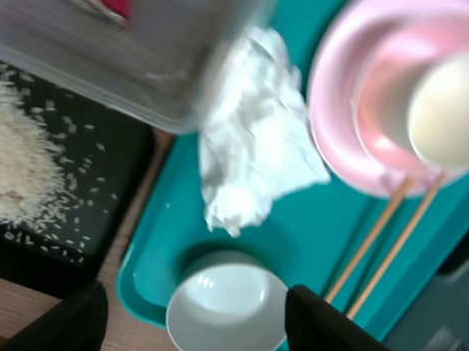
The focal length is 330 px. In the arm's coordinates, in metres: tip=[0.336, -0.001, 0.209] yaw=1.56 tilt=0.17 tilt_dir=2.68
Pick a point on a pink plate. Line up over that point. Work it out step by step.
Pink plate: at (370, 16)
Going straight down, the gripper lands at: (180, 151)
Error right in the image ≈ 0.154 m
Error up in the image ≈ 0.112 m
Image right, in the arm's axes = (cos(yaw), sin(yaw)) = (cos(1.56), sin(1.56)) = (0.011, 1.000)
Image up, in the arm's axes = (-sin(yaw), cos(yaw)) = (-1.000, 0.011)
Move = error right · image right + error up · image up = 0.154 · (0.011, 1.000) + 0.112 · (-1.000, 0.011) = (-0.110, 0.155) m
New position = tip + move = (0.336, -0.001) + (-0.110, 0.155) = (0.226, 0.154) m
Distance to move = √((-0.110)² + 0.155²) = 0.190 m
Lined up before the move (within 0.02 m)? 0.190 ≥ 0.02, so no
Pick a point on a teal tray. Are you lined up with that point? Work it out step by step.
Teal tray: at (305, 241)
Going straight down, the gripper lands at: (180, 151)
Error right in the image ≈ 0.128 m
Error up in the image ≈ -0.097 m
Image right, in the arm's axes = (cos(yaw), sin(yaw)) = (cos(1.56), sin(1.56)) = (0.011, 1.000)
Image up, in the arm's axes = (-sin(yaw), cos(yaw)) = (-1.000, 0.011)
Move = error right · image right + error up · image up = 0.128 · (0.011, 1.000) + (-0.097) · (-1.000, 0.011) = (0.098, 0.127) m
New position = tip + move = (0.336, -0.001) + (0.098, 0.127) = (0.434, 0.126) m
Distance to move = √(0.098² + 0.127²) = 0.160 m
Lined up (within 0.02 m)? 0.160 ≥ 0.02, so no
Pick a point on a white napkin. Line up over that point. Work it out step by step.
White napkin: at (261, 162)
Going straight down, the gripper lands at: (180, 151)
Error right in the image ≈ 0.070 m
Error up in the image ≈ -0.007 m
Image right, in the arm's axes = (cos(yaw), sin(yaw)) = (cos(1.56), sin(1.56)) = (0.011, 1.000)
Image up, in the arm's axes = (-sin(yaw), cos(yaw)) = (-1.000, 0.011)
Move = error right · image right + error up · image up = 0.070 · (0.011, 1.000) + (-0.007) · (-1.000, 0.011) = (0.008, 0.070) m
New position = tip + move = (0.336, -0.001) + (0.008, 0.070) = (0.344, 0.069) m
Distance to move = √(0.008² + 0.070²) = 0.070 m
Lined up before the move (within 0.02 m)? 0.070 ≥ 0.02, so no
